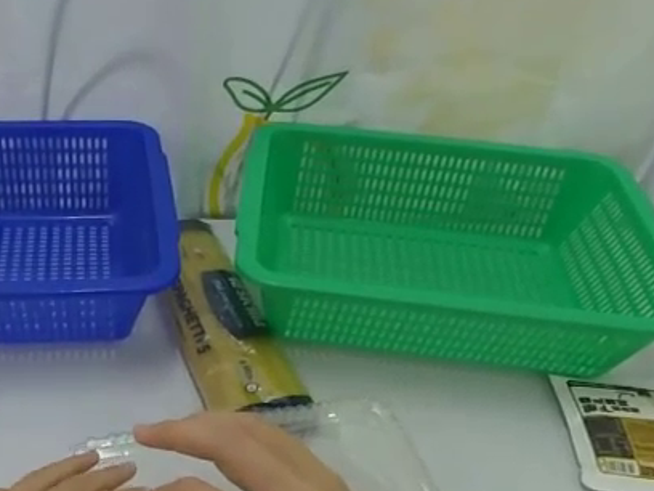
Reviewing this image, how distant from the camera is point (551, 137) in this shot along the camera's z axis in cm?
75.9

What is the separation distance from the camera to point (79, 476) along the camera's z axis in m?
0.356

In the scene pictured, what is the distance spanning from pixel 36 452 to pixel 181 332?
6.08 inches

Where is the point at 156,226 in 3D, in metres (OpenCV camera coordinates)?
(-0.130, -0.016, 0.568)

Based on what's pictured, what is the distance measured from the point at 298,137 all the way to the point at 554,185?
239mm

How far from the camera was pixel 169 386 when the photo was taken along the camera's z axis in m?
0.574

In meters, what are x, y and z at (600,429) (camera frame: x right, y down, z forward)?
(0.190, 0.147, 0.582)

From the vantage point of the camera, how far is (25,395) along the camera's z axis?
53.3 centimetres

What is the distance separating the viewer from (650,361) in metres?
0.668

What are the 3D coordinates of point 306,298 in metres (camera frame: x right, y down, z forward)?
(-0.017, 0.045, 0.575)

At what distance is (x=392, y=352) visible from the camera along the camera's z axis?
626mm

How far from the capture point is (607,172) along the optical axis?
0.739 metres

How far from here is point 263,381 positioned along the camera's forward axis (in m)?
0.547

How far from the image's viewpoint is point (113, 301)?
0.568 m

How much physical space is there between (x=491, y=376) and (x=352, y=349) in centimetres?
10.9

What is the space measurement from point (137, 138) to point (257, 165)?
0.122 metres
